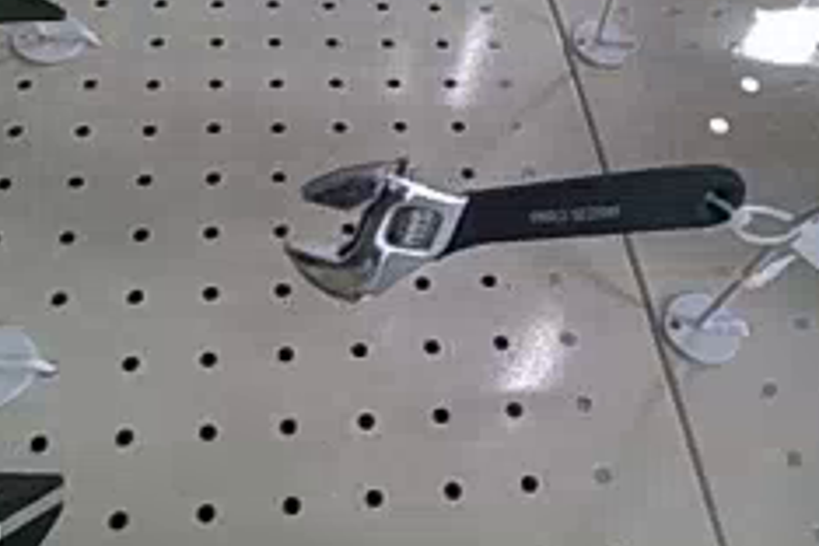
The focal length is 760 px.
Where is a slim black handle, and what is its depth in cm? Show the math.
Location: (652, 201)
Edge pixels: (464, 219), (742, 191)
Span in pixels = √((742 − 464)² + (219 − 191)²) = 279 px
Physical span ≈ 9.0 cm
Distance = focal length × physical span ÷ span in pixels = 760 × 9.0 ÷ 279 = 24.5 cm
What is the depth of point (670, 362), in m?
0.313
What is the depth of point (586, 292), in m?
0.327
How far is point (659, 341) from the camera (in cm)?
31.8
